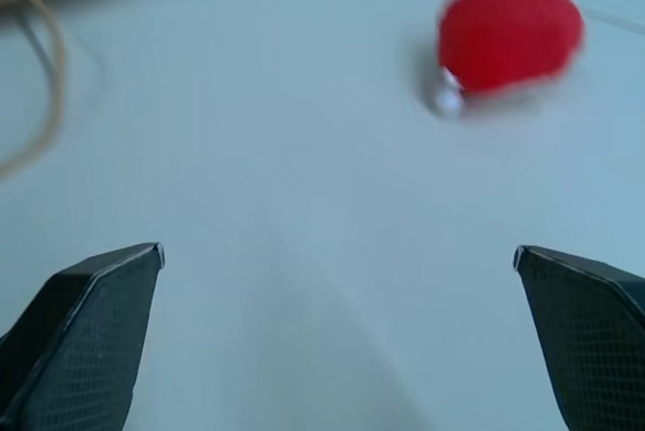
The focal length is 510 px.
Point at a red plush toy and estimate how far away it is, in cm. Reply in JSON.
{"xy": [504, 50], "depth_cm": 20.4}
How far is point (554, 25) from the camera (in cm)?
20.1
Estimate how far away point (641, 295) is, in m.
0.07
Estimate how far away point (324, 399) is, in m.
0.14
